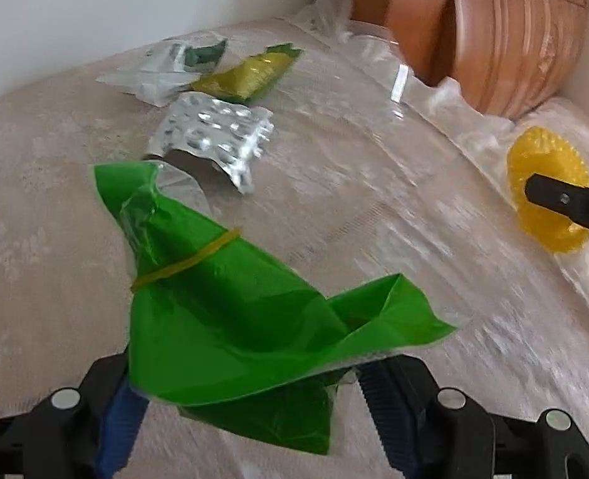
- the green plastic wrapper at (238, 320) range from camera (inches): 4
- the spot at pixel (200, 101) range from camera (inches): 10
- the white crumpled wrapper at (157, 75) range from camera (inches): 11
